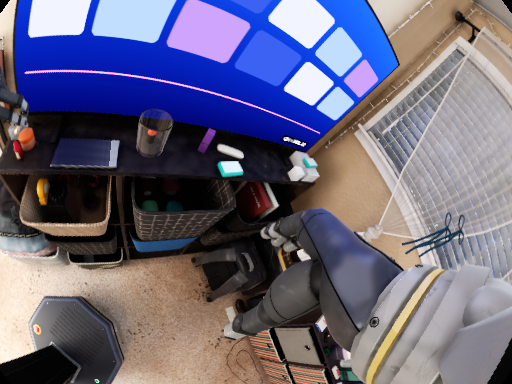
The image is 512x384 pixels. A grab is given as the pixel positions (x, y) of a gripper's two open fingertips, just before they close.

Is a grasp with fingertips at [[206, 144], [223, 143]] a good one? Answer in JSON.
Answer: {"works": false, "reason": "slips"}

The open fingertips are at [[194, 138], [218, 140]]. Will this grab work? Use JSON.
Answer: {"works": true}

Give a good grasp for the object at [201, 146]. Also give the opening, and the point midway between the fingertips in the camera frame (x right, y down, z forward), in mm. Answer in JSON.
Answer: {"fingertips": [[197, 137], [216, 142]], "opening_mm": 57, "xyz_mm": [-131, -140, 478]}

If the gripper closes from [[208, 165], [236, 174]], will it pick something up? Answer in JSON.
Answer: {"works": false, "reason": "finger_hits_object"}

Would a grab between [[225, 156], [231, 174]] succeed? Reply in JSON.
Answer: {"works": false, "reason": "finger_hits_object"}

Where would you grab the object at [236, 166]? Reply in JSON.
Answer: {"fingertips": [[216, 162], [240, 179]]}

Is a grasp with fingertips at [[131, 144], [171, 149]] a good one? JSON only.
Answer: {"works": false, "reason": "slips"}

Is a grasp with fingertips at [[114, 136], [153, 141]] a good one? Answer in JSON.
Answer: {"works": false, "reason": "finger_hits_object"}

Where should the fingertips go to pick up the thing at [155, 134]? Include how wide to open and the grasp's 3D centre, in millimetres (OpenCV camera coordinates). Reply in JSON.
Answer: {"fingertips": [[134, 133], [170, 140]], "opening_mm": 87, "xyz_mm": [-227, -121, 357]}

